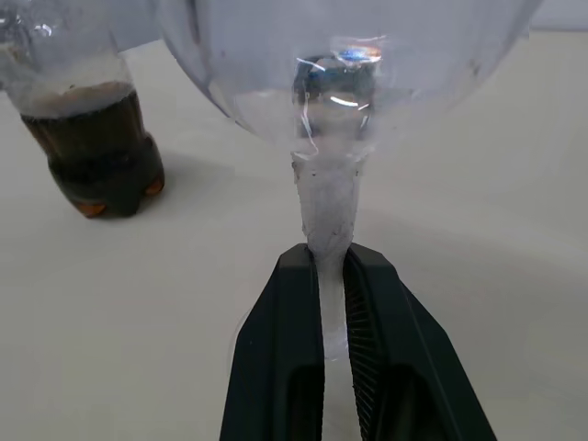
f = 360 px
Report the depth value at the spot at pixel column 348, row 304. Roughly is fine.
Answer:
9cm
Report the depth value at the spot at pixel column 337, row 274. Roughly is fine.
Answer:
9cm
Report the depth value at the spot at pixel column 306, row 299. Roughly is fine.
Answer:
7cm
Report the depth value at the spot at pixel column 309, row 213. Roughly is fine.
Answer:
8cm
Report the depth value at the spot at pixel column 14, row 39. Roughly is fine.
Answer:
17cm
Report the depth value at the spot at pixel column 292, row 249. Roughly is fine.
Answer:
9cm
